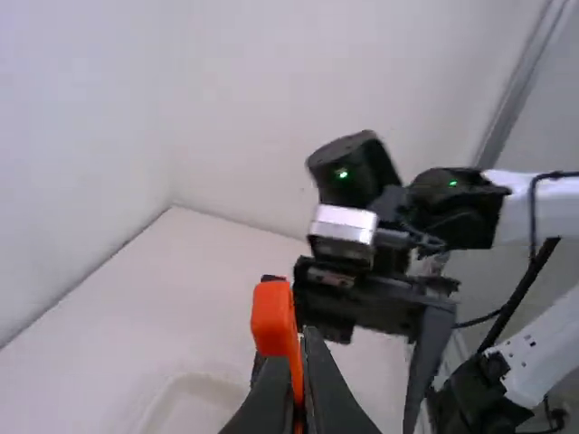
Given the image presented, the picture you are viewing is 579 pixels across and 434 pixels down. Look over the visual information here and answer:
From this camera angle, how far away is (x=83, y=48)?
571 millimetres

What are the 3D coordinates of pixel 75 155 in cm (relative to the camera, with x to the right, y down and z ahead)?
(-38.8, -11.3, 61.3)

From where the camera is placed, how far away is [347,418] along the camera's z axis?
0.179 ft

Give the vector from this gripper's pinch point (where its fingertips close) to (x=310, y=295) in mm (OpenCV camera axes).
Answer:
(10, 26, 191)

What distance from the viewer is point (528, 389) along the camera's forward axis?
418 millimetres

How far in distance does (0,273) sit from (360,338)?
0.634m

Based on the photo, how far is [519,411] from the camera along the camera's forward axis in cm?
43.0

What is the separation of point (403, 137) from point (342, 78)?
210 mm

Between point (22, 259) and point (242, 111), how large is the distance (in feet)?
1.892

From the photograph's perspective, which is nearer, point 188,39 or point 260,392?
point 260,392

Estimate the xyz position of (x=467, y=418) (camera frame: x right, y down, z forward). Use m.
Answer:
(0.215, 0.250, 0.441)

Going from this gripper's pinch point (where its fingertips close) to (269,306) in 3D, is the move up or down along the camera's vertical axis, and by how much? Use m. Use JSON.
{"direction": "up", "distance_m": 0.017}

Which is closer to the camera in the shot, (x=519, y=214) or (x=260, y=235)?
(x=519, y=214)

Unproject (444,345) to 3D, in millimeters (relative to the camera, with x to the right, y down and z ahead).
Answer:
(94, 80, 224)

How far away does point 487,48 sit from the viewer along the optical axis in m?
0.765

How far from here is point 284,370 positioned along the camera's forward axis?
0.071m

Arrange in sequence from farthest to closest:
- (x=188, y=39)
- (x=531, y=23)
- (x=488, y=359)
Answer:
(x=188, y=39) → (x=531, y=23) → (x=488, y=359)

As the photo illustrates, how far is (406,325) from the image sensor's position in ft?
0.887

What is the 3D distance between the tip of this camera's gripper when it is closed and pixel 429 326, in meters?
0.165

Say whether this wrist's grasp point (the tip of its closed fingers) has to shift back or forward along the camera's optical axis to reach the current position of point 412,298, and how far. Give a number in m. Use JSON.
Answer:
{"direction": "forward", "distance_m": 0.149}

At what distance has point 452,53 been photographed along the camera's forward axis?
0.780 m

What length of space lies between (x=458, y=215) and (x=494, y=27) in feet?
2.204

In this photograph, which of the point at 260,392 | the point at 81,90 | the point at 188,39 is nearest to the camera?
the point at 260,392

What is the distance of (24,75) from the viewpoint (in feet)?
1.580

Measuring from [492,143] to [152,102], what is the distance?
79.3 cm

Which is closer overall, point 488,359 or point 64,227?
point 488,359

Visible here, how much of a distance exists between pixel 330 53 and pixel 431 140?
320 mm
